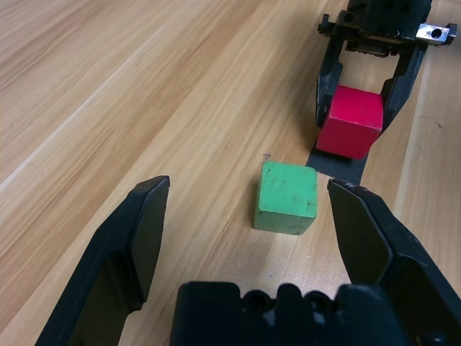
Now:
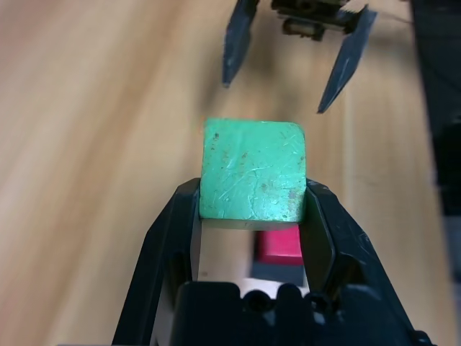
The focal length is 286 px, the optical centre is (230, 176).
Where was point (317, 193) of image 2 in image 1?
on the gripper
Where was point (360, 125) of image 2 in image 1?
[437, 77]
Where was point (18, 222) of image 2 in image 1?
[126, 88]
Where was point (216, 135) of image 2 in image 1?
moved
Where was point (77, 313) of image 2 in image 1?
[158, 156]
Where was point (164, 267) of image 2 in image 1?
on the gripper
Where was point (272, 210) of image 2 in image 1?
moved
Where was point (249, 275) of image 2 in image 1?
[307, 165]
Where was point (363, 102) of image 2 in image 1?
[444, 61]
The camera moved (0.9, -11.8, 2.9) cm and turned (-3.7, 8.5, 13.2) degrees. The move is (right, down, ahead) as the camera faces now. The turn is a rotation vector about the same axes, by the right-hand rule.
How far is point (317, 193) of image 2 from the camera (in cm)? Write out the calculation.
Same point in image 1: it moves with the camera, so can't triangulate
Depth by eye: about 10.2 cm
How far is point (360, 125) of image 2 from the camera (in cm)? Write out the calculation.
Same point in image 1: (437, 77)
Lens distortion: small
With the camera's turn undone = (437, 77) rotated by (3.7, -8.5, -13.2) degrees = (356, 27)
Shift in y = 27 - 125 = -98 px
Pixels from centre = 27 - 176 = -149 px
Depth = (focal length * move down - pixels from centre * move ahead) / shift = (286 * (-11.8) - (-149) * 2.9) / (-98) = (-3374.8 - (-432.1)) / (-98) = -2942.7 / (-98) = 30.0 cm
